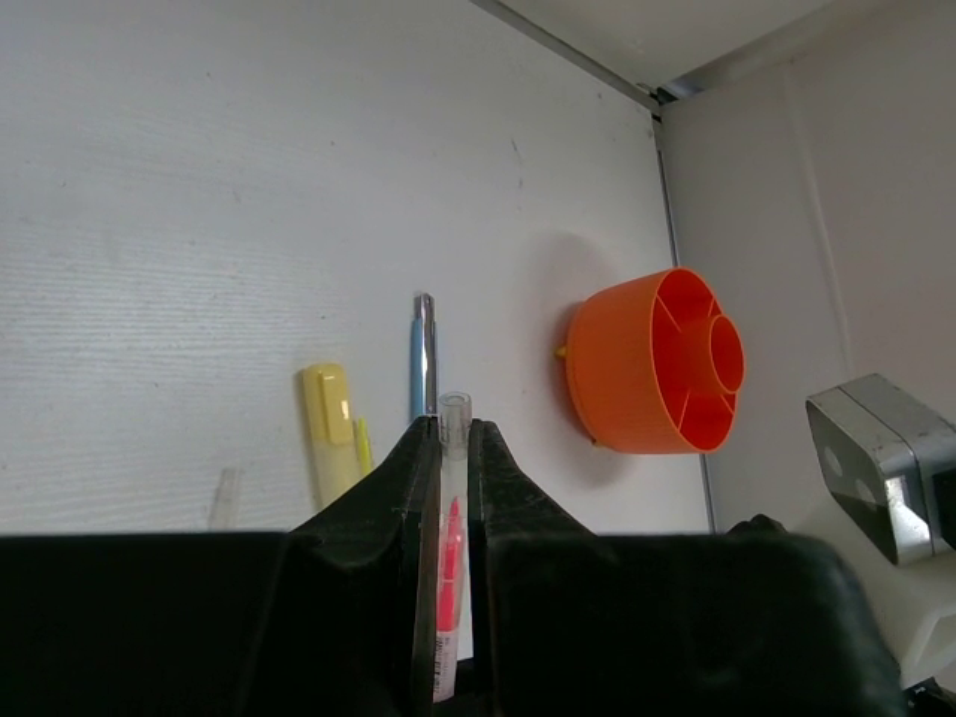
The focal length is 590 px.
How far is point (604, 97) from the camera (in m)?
0.613
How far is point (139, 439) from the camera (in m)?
0.263
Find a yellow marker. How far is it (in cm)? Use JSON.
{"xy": [329, 433], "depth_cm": 31.6}
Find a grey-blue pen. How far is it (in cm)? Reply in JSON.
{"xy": [421, 351], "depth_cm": 38.1}
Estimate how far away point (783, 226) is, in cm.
67.7
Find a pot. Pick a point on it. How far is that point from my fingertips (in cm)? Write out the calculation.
Where the fingertips would meet: at (459, 430), depth ~ 14.9 cm
Pot: at (620, 366), depth ~ 43.3 cm
Ahead = object depth - fingertip depth = 43.3 - 14.9 = 28.4 cm
Right of the fingertips ~ 10.8 cm
Down from the fingertips ~ -1.6 cm
Distance = sqrt(ahead**2 + right**2 + down**2) = sqrt(28.4**2 + 10.8**2 + (-1.6)**2) = 30.4 cm
